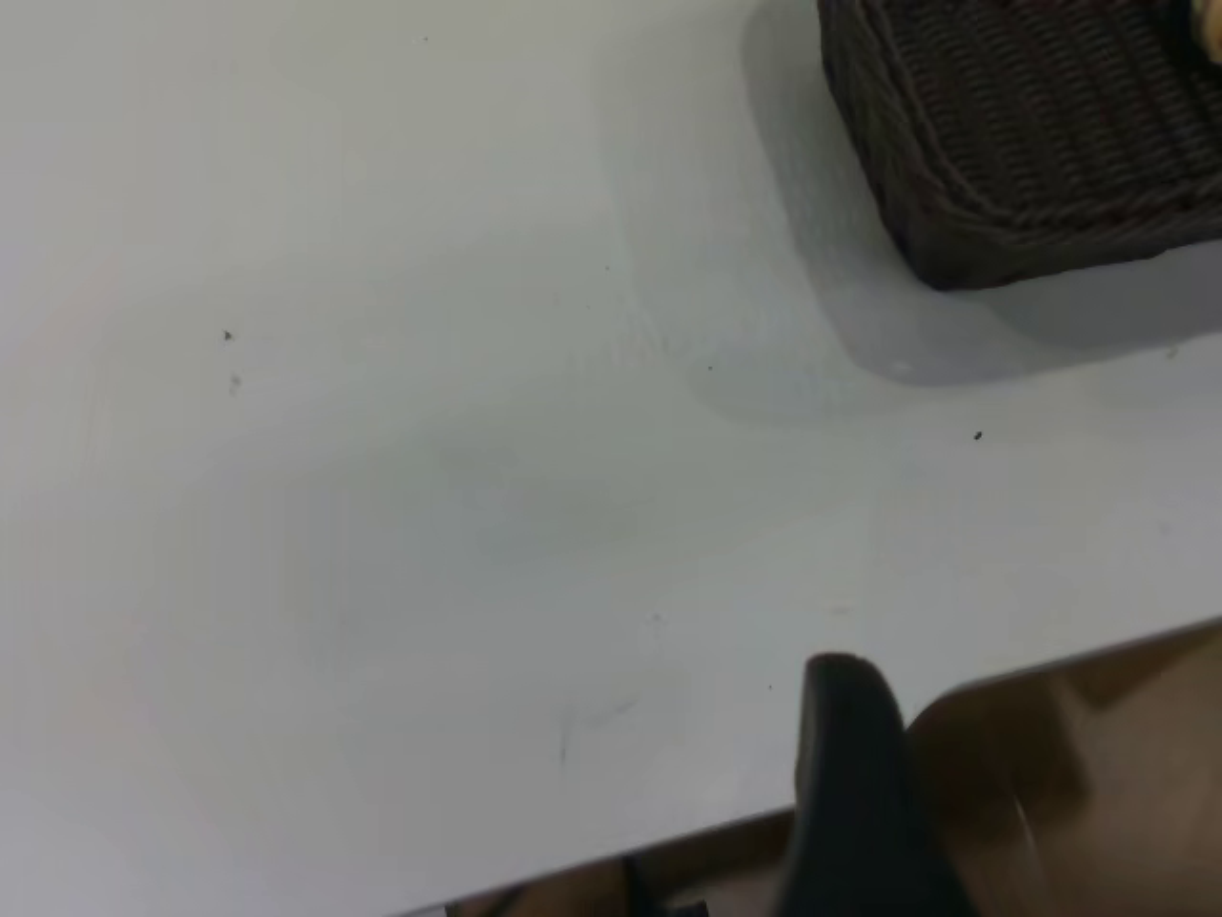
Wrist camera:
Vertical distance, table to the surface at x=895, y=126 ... 9.4 cm.
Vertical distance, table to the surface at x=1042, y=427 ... 0.0 cm.
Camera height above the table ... 41.4 cm.
